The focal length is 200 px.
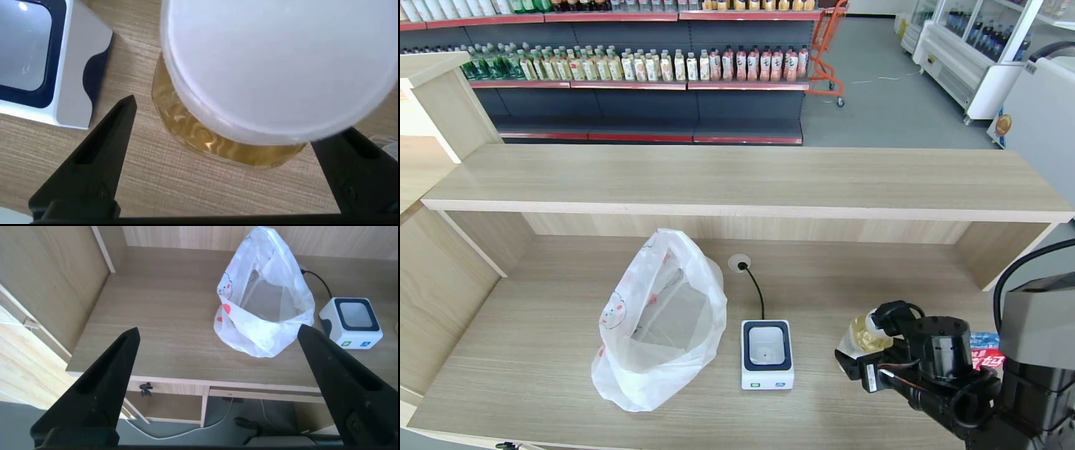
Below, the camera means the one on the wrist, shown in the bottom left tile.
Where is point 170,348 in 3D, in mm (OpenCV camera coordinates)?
(-62, 15, 476)

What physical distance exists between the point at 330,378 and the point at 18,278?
0.45m

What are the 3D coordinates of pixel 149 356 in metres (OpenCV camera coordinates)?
(-0.106, 0.034, 0.463)

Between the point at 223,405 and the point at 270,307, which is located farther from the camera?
the point at 223,405

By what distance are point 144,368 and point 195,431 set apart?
0.71 metres

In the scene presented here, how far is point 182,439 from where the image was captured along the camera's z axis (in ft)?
3.32

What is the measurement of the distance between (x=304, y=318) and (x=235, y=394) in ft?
0.82

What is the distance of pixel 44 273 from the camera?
0.39m

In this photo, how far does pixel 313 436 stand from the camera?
101.3cm

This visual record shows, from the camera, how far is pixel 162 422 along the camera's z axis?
1.06 meters

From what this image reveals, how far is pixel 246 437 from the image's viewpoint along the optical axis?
1014 millimetres

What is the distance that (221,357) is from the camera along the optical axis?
466 mm

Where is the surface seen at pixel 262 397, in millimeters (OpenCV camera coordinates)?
(172, 147, 547)

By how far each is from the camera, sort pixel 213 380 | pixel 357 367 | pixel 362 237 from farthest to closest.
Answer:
pixel 362 237 > pixel 213 380 > pixel 357 367

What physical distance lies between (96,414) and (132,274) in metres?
0.60

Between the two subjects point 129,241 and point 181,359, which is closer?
point 181,359

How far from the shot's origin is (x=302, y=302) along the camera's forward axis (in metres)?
0.51

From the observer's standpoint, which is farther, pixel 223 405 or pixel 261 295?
pixel 223 405

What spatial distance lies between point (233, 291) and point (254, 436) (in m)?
0.80

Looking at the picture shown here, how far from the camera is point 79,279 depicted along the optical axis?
1.613 feet

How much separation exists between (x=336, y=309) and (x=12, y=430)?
4.761 feet

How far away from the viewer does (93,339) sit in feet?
1.59

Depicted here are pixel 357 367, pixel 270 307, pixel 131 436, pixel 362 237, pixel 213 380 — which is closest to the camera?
pixel 357 367
